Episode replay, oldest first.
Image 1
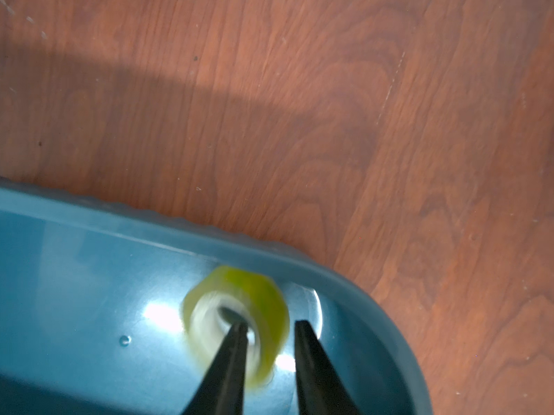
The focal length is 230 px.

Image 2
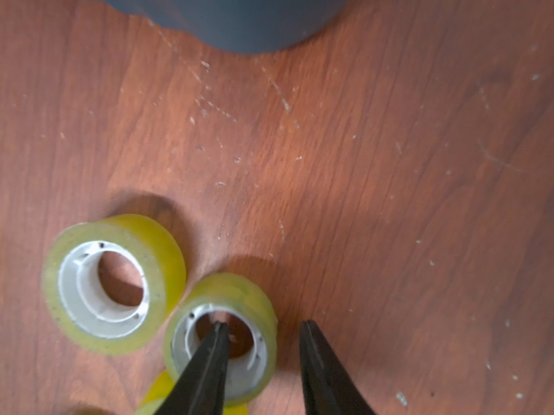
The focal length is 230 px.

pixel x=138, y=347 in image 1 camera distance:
13.0 centimeters
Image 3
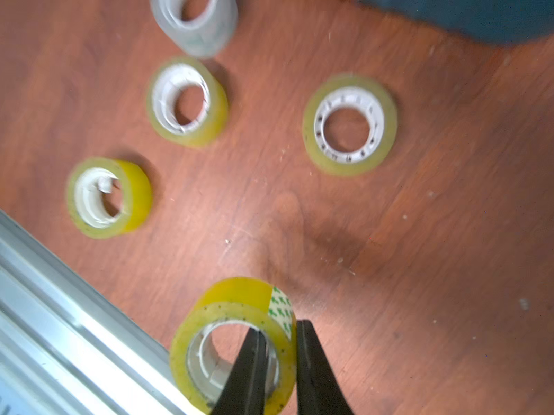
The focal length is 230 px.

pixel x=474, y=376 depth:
13.0 centimeters
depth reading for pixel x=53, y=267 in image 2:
8.3 centimeters
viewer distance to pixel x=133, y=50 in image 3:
15.9 centimeters
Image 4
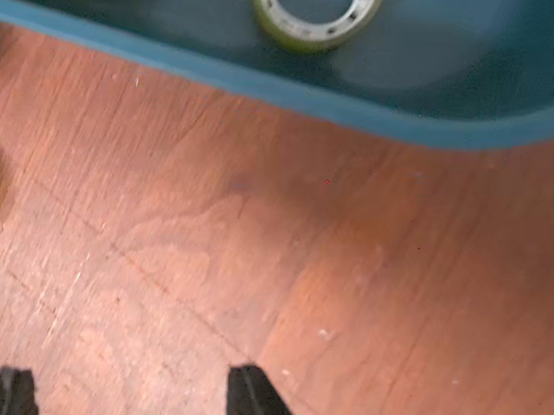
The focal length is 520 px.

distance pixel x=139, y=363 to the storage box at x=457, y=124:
13.5 centimeters
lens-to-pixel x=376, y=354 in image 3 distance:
13.9 centimeters
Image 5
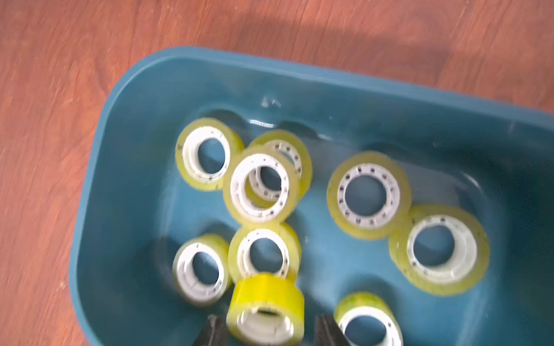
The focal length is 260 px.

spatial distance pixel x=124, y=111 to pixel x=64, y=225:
14.7 centimeters
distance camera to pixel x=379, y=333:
16.2 centimeters
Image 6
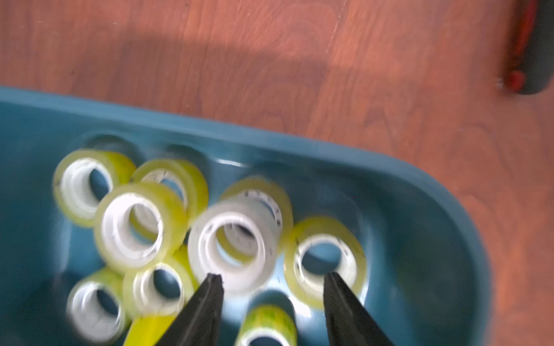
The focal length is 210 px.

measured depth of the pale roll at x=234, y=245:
12.7 centimeters
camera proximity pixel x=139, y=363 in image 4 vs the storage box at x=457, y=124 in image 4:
the storage box at x=457, y=124 in image 4
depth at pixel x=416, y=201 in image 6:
8.7 centimeters
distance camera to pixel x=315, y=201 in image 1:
12.6 centimeters
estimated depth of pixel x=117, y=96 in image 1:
12.1 centimeters
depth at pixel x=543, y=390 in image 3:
12.4 centimeters
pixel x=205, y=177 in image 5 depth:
18.3 centimeters
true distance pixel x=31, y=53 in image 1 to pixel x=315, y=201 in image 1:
16.6 centimeters
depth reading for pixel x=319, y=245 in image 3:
14.2 centimeters
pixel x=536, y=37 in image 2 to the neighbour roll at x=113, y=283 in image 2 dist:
18.7 centimeters
